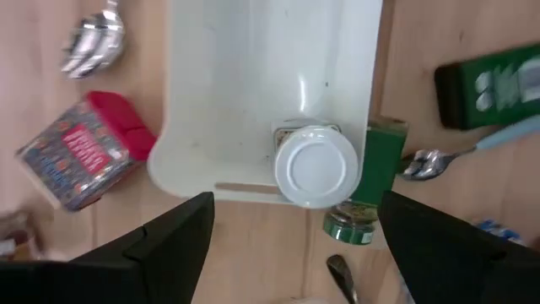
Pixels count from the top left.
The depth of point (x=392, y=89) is 24.6 cm.
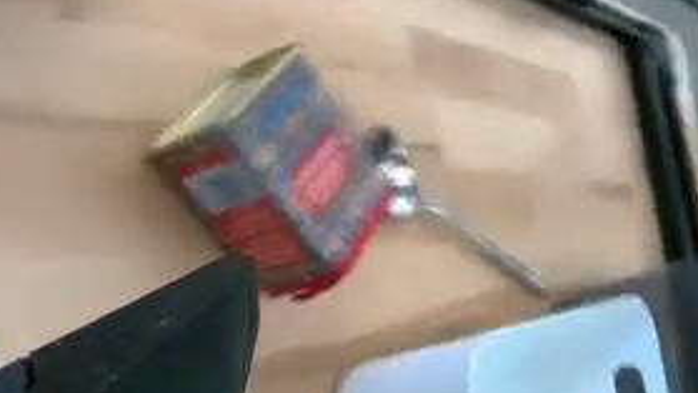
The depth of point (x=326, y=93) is 34.2 cm.
